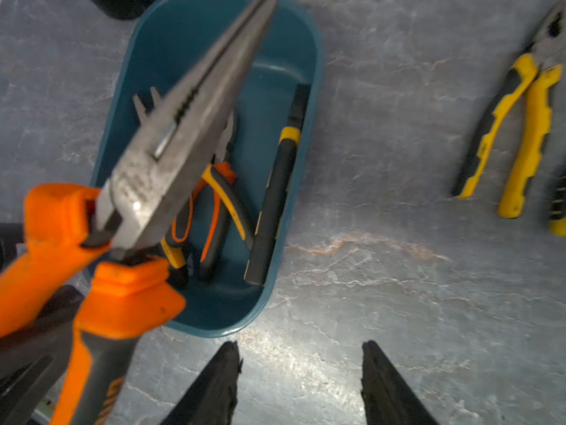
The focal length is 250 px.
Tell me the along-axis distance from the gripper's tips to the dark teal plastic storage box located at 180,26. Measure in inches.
8 in
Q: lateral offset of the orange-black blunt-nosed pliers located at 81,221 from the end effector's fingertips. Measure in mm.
64 mm left
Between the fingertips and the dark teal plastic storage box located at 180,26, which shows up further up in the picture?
The dark teal plastic storage box located at 180,26
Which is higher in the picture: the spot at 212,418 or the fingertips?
The fingertips
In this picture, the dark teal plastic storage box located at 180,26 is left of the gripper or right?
Left
